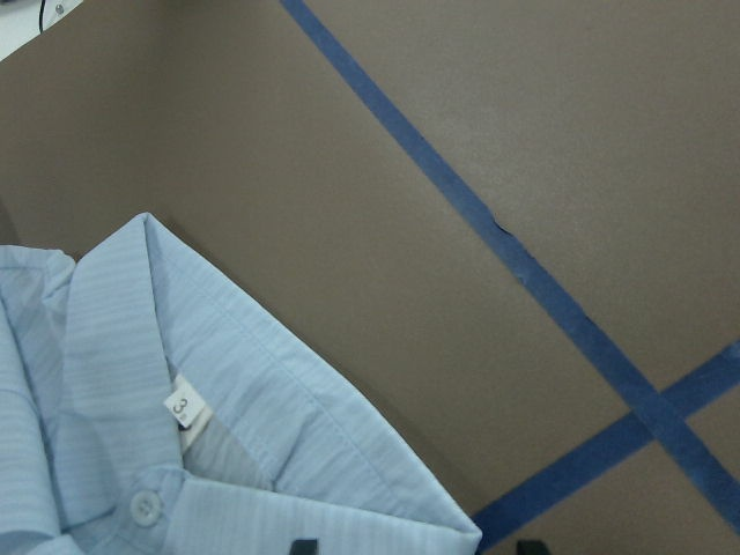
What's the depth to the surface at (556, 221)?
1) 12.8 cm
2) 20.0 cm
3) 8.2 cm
2)

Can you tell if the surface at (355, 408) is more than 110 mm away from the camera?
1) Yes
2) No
1)

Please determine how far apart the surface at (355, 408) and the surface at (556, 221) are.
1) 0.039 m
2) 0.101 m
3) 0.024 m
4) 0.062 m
2)

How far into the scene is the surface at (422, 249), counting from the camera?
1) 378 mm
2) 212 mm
2)

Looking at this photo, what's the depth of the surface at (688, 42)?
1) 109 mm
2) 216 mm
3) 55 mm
2)

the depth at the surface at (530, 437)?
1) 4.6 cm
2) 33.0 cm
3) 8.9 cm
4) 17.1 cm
4)

